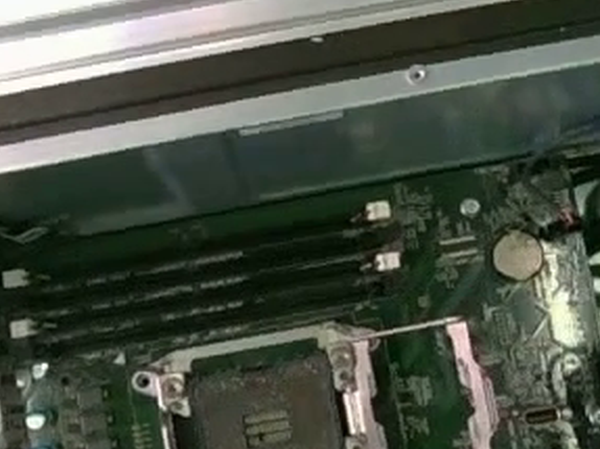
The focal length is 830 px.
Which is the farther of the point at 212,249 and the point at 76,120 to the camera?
the point at 212,249

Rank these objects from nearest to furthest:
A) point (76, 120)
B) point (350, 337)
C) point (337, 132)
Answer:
point (76, 120) → point (337, 132) → point (350, 337)

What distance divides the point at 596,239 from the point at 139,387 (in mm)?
203

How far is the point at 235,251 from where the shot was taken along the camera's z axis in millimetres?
343

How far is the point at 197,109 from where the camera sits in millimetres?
199

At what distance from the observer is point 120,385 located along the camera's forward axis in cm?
33.6

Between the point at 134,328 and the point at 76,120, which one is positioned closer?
the point at 76,120

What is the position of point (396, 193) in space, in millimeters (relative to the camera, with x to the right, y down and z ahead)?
(40, -12, 350)

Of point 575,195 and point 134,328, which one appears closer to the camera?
point 134,328

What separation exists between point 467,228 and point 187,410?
13.8 centimetres

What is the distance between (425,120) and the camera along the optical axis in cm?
26.2

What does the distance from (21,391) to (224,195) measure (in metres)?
0.118

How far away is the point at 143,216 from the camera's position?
13.55 inches

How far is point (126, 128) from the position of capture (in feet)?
0.651

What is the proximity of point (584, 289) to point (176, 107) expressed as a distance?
0.699 feet

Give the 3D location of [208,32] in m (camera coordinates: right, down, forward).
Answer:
(-0.041, -0.085, 0.380)

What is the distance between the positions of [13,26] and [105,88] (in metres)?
0.208

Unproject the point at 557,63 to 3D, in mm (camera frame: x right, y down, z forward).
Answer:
(61, -38, 201)

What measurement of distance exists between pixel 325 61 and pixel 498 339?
0.592 ft

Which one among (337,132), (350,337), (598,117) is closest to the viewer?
(337,132)

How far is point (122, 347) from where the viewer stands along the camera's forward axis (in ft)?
1.109

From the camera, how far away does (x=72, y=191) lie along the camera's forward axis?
0.932 ft

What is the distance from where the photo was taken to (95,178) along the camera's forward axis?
0.272 metres
